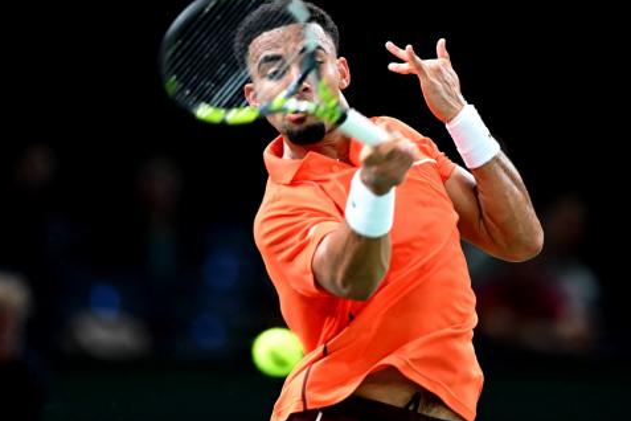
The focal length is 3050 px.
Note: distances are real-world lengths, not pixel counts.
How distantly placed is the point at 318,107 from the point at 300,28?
0.48 m

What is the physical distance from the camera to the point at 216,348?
1472cm

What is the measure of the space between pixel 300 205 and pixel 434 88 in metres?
0.81

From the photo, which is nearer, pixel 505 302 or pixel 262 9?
pixel 262 9

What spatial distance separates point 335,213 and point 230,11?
2.13 ft

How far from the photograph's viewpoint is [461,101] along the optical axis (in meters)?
8.66

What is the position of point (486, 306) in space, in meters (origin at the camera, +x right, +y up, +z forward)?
(0.87, -0.49, 15.51)

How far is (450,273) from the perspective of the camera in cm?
815

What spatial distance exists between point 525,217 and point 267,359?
5.59 meters

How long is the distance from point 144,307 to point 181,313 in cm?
20

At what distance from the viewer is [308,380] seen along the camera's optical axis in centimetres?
803

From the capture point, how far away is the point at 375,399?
7965 mm

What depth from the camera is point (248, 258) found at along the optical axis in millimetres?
16703

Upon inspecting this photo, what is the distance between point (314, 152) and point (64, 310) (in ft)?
22.0

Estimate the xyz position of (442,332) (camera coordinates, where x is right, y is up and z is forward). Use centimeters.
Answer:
(33, -32, 802)

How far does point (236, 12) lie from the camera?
825cm

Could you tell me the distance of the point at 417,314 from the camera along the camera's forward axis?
26.2 feet

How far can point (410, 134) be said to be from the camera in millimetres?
8641

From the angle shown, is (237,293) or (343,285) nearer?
(343,285)

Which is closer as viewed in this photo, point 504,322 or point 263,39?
point 263,39

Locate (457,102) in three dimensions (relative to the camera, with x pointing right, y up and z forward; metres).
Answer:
(0.40, 0.31, 8.63)
